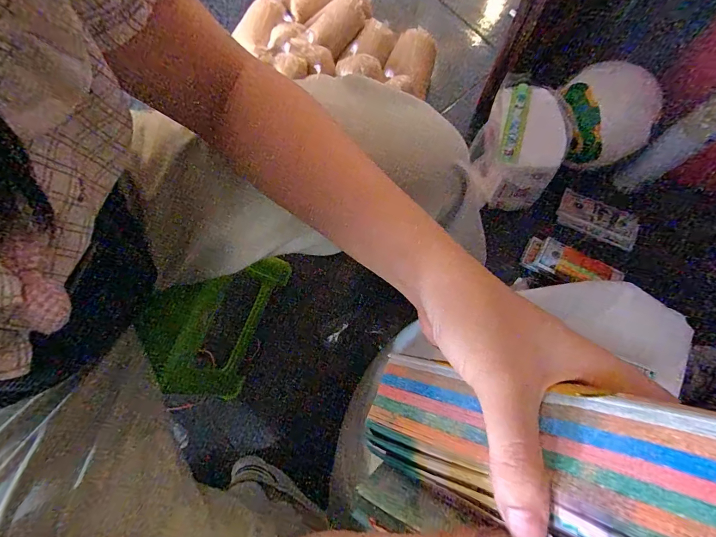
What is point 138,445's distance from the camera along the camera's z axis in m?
0.32

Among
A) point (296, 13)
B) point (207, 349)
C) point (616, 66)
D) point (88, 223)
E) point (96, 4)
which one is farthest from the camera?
point (296, 13)

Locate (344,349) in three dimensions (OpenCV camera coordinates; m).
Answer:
(-0.016, 0.091, 0.403)

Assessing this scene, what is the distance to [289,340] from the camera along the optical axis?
0.40 meters

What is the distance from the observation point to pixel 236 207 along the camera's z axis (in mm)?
369

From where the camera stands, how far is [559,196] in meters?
0.78

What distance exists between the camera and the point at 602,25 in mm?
666

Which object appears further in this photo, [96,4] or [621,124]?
[621,124]

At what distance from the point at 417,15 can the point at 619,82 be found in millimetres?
609

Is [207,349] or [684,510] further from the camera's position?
[207,349]

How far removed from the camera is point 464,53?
895mm

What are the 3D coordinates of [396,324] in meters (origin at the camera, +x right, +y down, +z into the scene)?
(0.042, 0.061, 0.395)

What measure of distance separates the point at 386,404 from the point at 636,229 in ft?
2.49

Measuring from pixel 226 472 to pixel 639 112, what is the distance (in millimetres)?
838

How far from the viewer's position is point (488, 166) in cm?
63.5

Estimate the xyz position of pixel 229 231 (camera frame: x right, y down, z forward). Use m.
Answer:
(-0.134, -0.038, 0.376)

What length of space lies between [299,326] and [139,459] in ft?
0.60

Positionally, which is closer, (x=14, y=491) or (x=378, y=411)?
(x=378, y=411)

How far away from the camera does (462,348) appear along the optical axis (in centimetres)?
16.1

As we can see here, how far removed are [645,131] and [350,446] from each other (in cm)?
73.6

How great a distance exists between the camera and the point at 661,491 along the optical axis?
11.5 centimetres

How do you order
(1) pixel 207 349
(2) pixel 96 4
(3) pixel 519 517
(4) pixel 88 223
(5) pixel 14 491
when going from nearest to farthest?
(3) pixel 519 517 → (2) pixel 96 4 → (4) pixel 88 223 → (5) pixel 14 491 → (1) pixel 207 349

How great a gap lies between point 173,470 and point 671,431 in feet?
1.16
